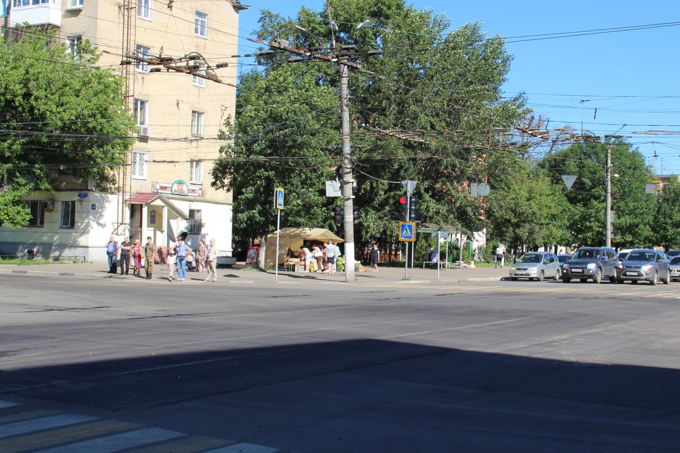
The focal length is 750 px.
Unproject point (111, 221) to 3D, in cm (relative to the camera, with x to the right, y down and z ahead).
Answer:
(-1226, -27, 4108)

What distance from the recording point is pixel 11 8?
1675 inches

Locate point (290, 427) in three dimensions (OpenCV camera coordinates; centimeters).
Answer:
(-44, 178, 669)

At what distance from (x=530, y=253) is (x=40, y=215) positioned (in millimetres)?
26632

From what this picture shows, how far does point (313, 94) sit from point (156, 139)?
33.6 ft

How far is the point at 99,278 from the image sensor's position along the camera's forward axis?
30850 millimetres

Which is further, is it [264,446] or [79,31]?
[79,31]

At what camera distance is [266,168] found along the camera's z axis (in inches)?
1535

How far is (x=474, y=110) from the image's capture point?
147ft

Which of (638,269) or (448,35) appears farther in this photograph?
(448,35)

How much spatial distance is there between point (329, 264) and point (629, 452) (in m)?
33.3

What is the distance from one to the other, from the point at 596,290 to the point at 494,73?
22018mm

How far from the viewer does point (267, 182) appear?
39424 millimetres

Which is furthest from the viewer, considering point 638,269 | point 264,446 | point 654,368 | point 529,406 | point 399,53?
point 399,53

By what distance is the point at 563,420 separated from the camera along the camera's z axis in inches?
280

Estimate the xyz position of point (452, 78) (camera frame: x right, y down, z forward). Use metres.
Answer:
(6.87, -9.03, 45.84)

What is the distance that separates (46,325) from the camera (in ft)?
45.8

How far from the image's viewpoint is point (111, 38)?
4128 centimetres

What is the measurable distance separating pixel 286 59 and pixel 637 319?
54.3 ft

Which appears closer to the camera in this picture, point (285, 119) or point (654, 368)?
point (654, 368)

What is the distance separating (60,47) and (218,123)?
465 inches

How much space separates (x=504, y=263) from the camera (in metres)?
63.1

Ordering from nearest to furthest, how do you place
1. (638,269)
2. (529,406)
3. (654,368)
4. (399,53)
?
(529,406)
(654,368)
(638,269)
(399,53)
